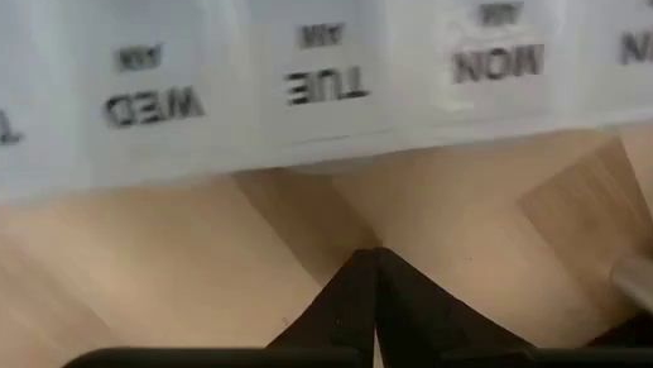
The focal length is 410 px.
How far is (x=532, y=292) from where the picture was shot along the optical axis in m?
0.116

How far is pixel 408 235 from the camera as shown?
4.22 inches

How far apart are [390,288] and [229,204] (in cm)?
4.5

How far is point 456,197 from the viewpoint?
105 mm

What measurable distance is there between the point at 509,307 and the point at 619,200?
42mm

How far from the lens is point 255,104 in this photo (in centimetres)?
6.1

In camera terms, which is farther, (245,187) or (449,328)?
(245,187)

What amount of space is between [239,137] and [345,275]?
0.131ft

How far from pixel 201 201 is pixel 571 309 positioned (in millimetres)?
110

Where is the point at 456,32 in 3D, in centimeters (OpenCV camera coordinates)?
(1.9, -2.2, 6.0)

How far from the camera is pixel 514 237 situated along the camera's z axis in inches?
4.31

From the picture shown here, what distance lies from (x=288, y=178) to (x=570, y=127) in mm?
60

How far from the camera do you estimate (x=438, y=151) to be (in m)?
0.100

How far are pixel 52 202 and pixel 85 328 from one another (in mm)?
36

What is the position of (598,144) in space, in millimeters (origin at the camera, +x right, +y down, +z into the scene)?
(69, -10, 102)

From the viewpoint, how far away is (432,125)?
65mm

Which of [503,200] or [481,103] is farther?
[503,200]

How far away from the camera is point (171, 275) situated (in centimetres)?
10.7

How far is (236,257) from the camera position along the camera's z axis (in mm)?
106

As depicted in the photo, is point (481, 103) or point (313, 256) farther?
point (313, 256)

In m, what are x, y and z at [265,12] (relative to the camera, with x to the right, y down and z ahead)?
(-0.008, -0.024, 0.057)
